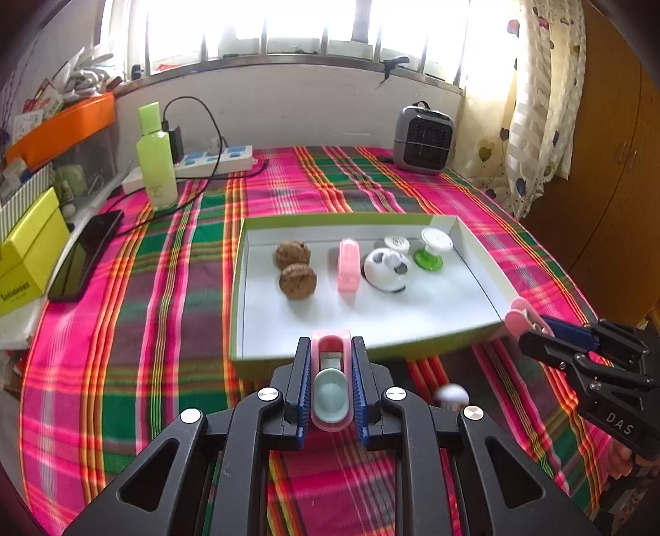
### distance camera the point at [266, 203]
31.4 cm.

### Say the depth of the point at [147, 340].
16.6 cm.

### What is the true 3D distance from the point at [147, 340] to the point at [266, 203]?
22.2 cm.

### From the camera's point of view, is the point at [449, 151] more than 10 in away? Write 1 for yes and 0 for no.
1

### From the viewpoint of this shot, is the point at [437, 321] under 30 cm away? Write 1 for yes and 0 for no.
1

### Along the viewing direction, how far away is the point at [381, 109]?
54.9 cm.

